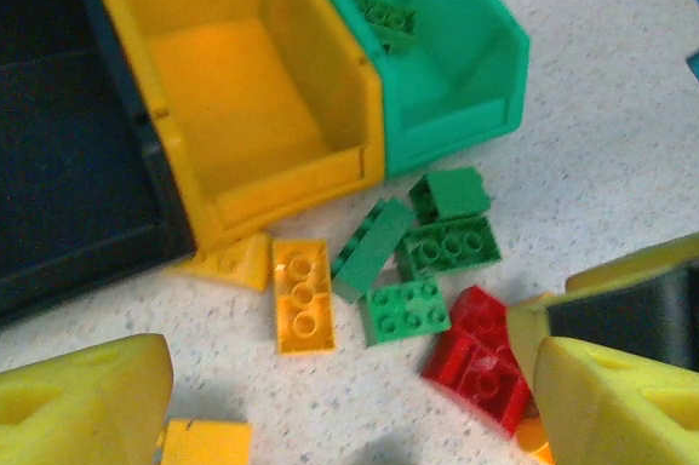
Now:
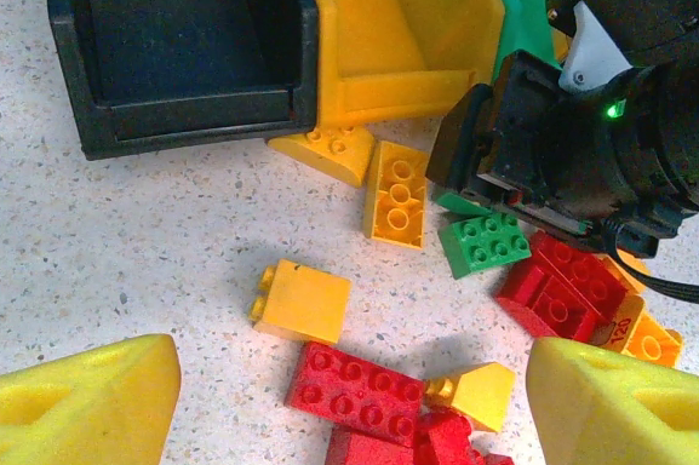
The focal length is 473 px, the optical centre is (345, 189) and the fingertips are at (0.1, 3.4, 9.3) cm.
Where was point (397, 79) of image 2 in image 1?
[276, 181]
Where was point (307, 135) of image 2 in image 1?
[192, 259]
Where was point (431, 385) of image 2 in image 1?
out of view
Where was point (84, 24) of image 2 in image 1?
out of view
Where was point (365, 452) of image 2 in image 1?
out of view
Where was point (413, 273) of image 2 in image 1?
[333, 375]
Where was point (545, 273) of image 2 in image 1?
[470, 345]
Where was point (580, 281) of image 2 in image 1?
[507, 347]
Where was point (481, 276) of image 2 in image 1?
[408, 359]
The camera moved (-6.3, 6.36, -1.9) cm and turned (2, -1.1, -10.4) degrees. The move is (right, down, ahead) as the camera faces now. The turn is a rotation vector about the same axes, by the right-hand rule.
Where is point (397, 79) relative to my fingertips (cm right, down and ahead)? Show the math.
Same point in image 1: (276, 181)
Lens distortion: small
Corrected for the turn = (276, 181) rotated by (-2, 1.1, 10.4) degrees = (286, 186)
Disparity in x = 286 - 397 = -111 px
Pixels from centre = 286 - 345 = -59 px
Depth = (focal length · move right - pixels from centre · move ahead) / disparity = (473 · (-6.3) - (-59) · (-1.9)) / (-111) = (-2979.9 - 112.1) / (-111) = -3092 / (-111) = 27.9 cm
Right of the camera = (x - centre x) · depth / focal length = (397 - 345) · 27.9 / 473 = 3.1 cm
Down from the camera = (y - centre y) · depth / focal length = (79 - 189) · 27.9 / 473 = -6.5 cm
From the fingertips = (right, down, depth) - fingertips = (3.1, -6.5, 27.9) - (0.1, 3.4, 9.3) = (3.0, -9.9, 18.6) cm
Between the fingers? no
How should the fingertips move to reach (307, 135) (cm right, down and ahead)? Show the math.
Same point in image 1: (192, 259)
Lens distortion: small
Corrected for the turn = (192, 259) rotated by (-2, 1.1, 10.4) degrees = (190, 247)
Disparity in x = 190 - 307 = -117 px
Pixels from centre = 190 - 345 = -155 px
Depth = (focal length · move right - pixels from centre · move ahead) / disparity = (473 · (-6.3) - (-155) · (-1.9)) / (-117) = (-2979.9 - 294.5) / (-117) = -3274.4 / (-117) = 28.0 cm
Right of the camera = (x - centre x) · depth / focal length = (307 - 345) · 28.0 / 473 = -2.2 cm
Down from the camera = (y - centre y) · depth / focal length = (135 - 189) · 28.0 / 473 = -3.2 cm
From the fingertips = (right, down, depth) - fingertips = (-2.2, -3.2, 28.0) - (0.1, 3.4, 9.3) = (-2.3, -6.6, 18.7) cm
Between the fingers? no
